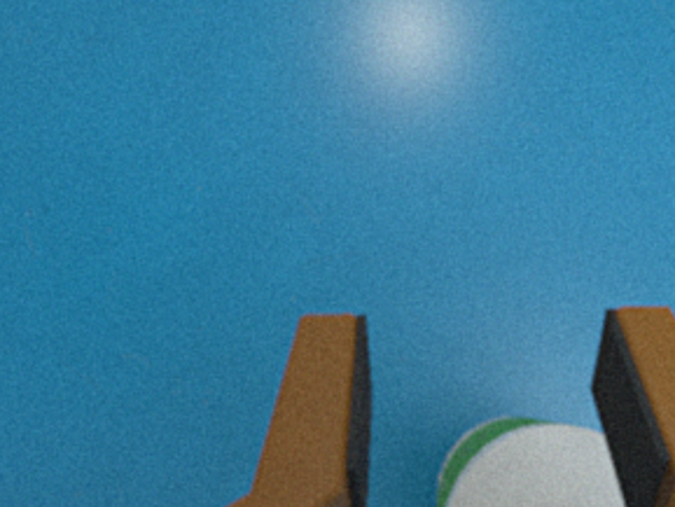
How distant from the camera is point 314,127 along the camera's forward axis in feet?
0.976

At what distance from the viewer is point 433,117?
0.291 meters

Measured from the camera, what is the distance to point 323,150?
0.295 meters

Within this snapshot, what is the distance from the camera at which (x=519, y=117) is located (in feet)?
0.937

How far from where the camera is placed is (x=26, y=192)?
1.012ft

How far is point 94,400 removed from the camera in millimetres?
285

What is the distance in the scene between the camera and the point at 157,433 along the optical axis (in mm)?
278

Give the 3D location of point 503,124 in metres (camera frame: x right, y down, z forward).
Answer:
(0.076, -0.059, 0.286)

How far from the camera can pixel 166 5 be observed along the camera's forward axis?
1.054 feet

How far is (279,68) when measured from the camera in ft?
1.005
